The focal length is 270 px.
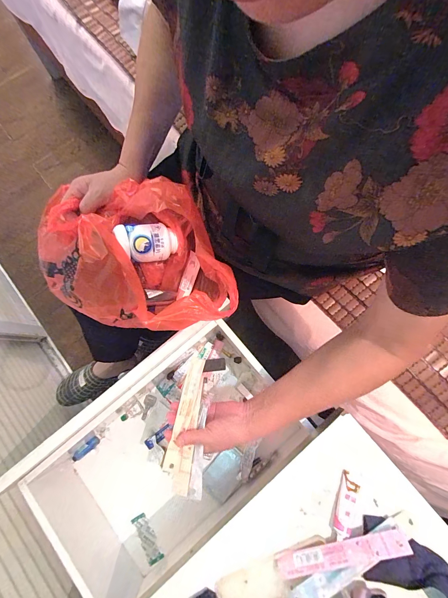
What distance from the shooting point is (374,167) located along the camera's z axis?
0.588ft

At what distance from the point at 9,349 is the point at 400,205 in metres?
1.086

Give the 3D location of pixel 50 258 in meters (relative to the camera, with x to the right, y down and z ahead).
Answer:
(-0.265, -0.061, 0.409)

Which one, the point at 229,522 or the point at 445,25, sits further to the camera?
the point at 229,522

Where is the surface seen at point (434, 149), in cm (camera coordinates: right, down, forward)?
(12.1, -8.6, 15.4)

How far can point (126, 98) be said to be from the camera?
0.674m

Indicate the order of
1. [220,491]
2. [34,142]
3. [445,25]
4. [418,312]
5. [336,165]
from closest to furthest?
[445,25]
[336,165]
[418,312]
[220,491]
[34,142]

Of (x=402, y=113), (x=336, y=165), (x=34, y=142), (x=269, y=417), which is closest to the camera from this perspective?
(x=402, y=113)

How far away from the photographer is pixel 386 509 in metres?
0.396

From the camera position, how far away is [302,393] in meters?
0.374

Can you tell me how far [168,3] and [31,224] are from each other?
1.167 metres

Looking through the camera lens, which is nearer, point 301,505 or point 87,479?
point 301,505

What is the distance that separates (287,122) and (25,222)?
4.227 feet

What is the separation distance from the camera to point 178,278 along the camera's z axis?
0.477m

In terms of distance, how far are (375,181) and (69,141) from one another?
145.8cm

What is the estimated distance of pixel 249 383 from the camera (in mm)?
603

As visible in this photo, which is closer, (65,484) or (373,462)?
(373,462)

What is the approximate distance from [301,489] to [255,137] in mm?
472

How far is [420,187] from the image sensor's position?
0.172m

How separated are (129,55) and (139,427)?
869 mm

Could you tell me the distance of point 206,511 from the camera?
544 millimetres

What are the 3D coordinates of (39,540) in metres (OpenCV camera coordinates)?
(-0.369, 0.484, 0.537)

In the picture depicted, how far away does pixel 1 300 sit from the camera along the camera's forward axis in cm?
94.0
